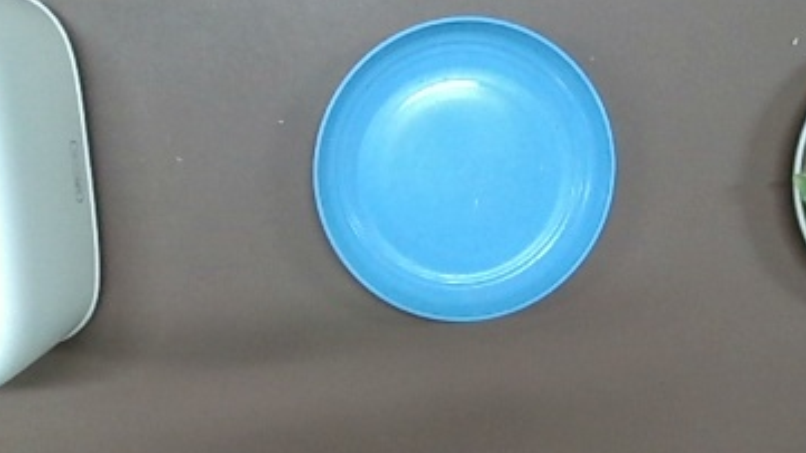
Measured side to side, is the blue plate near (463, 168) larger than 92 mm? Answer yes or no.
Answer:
yes
